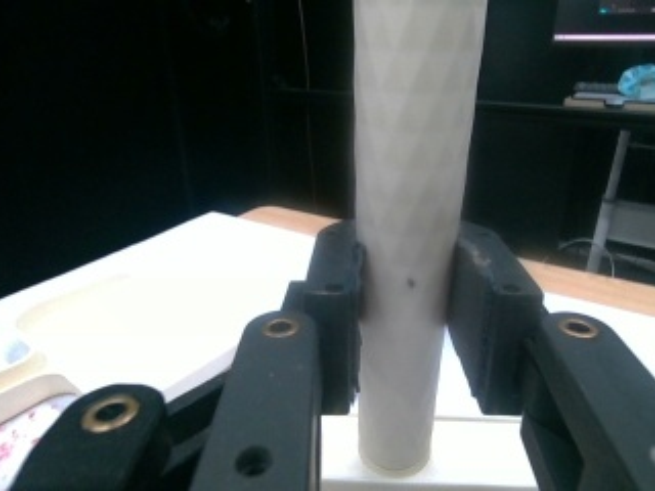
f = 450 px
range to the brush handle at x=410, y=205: 0.09 m
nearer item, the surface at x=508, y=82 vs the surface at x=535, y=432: The surface at x=535, y=432
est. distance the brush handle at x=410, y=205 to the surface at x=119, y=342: 0.32 m
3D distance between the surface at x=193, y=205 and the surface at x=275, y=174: 0.28 m
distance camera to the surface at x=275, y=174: 1.51 m
